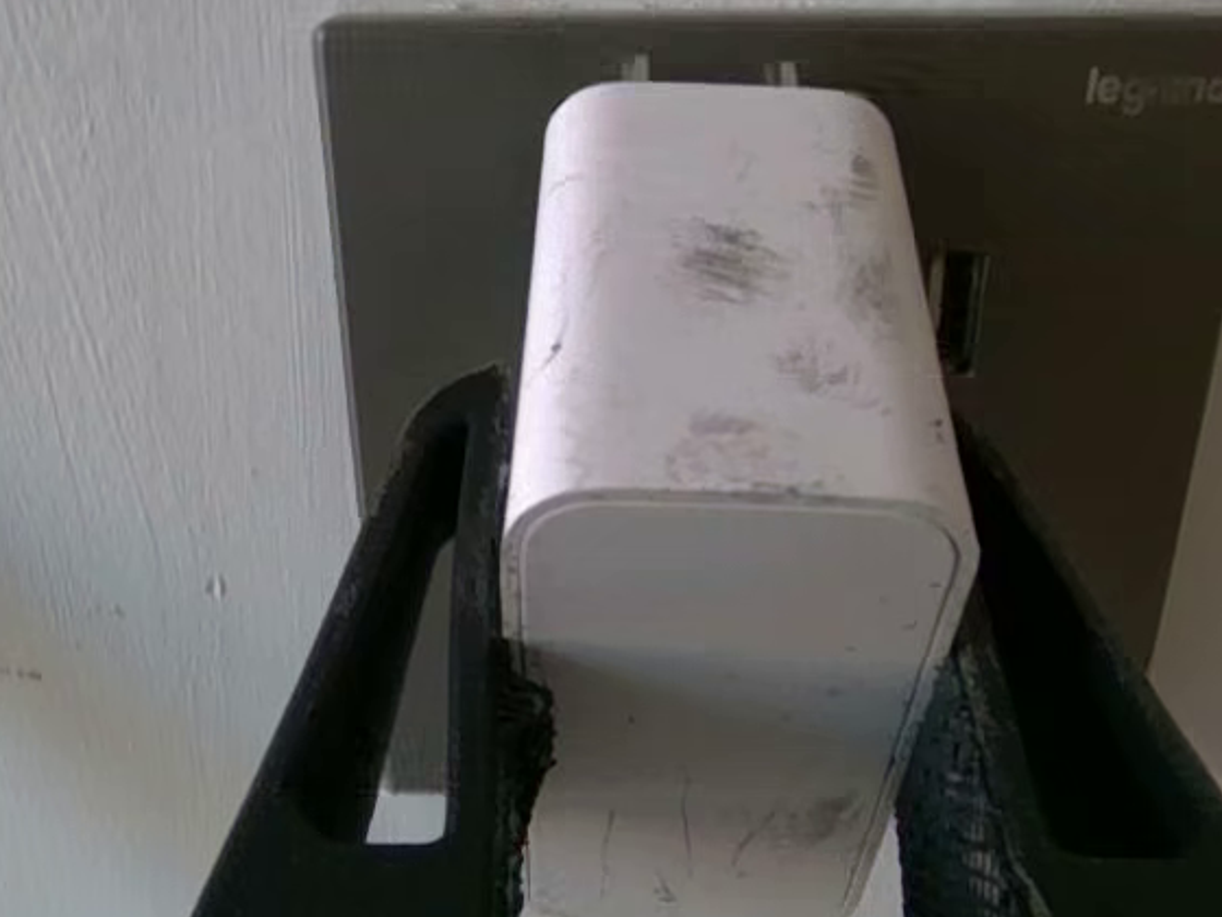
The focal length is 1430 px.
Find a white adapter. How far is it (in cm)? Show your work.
Location: (734, 472)
Edge pixels: (509, 496), (969, 521)
Size in the image = √((969 - 509)² + (521 - 496)²) = 461 px
Real size ≈ 2.8 cm
Distance = focal length · real size / size in the image = 1430 · 2.8 / 461 = 8.7 cm
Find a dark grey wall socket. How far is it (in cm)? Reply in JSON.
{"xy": [1074, 118], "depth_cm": 12.5}
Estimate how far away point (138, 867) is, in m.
0.18
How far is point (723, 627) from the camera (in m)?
0.09
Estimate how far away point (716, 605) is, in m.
0.09
